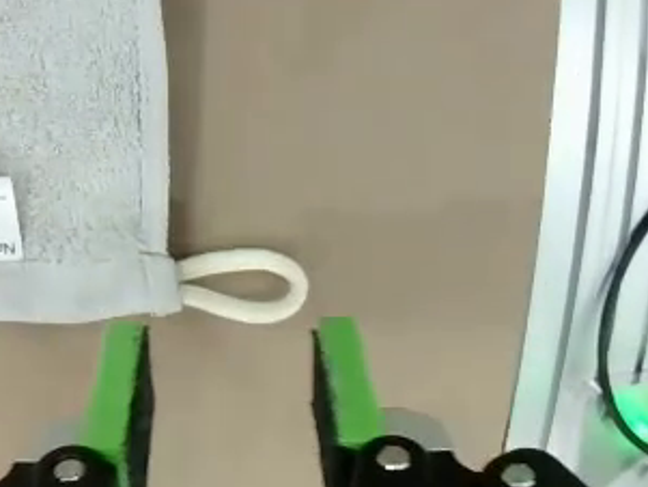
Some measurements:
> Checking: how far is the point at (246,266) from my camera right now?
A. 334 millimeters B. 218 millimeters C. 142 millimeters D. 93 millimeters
B.
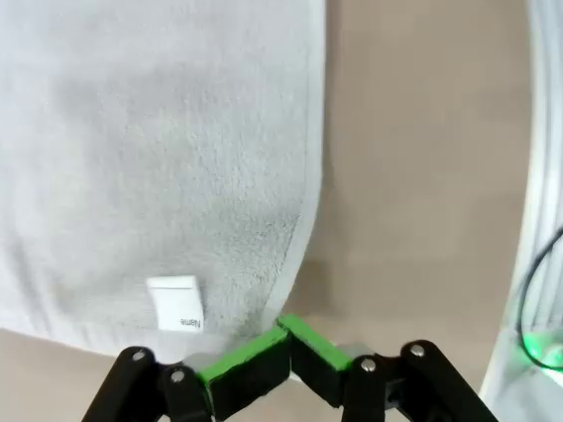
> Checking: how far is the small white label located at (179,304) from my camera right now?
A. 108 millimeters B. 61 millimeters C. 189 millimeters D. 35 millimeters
C.
